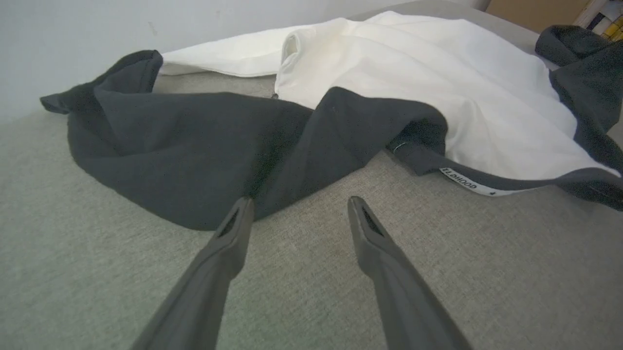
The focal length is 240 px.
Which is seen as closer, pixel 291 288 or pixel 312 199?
pixel 291 288

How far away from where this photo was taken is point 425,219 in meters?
0.153

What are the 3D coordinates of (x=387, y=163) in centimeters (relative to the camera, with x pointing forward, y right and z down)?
(18.0, 5.9, -0.5)

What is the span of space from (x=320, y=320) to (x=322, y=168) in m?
0.090

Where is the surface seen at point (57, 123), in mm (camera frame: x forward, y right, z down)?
(205, -226, -42)

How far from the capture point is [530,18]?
702mm

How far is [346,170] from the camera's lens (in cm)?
17.2

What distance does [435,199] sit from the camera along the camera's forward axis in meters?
0.162

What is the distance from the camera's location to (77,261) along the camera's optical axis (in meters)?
0.125

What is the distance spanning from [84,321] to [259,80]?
0.228 meters

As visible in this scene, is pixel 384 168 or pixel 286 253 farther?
pixel 384 168

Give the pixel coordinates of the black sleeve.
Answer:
(185, 146)

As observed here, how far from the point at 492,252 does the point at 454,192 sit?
4.3 cm

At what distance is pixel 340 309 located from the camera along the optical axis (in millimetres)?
120

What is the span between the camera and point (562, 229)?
6.10 inches

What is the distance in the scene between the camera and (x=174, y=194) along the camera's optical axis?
0.151 m

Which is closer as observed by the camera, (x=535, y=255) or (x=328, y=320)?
(x=328, y=320)

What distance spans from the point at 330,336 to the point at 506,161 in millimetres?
167
